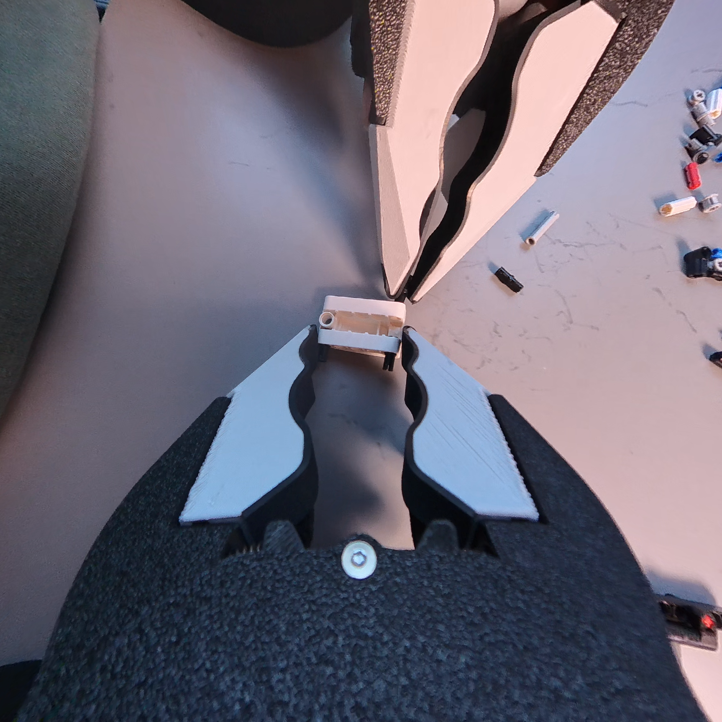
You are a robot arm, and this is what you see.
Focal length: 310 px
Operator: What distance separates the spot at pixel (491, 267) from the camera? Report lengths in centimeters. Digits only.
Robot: 16.8
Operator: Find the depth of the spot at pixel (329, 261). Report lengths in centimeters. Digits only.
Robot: 16.2
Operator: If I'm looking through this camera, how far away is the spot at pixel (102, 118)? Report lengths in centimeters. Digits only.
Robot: 16.4
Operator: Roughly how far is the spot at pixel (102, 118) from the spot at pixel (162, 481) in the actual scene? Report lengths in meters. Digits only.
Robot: 0.204
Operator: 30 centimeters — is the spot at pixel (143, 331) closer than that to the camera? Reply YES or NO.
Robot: YES
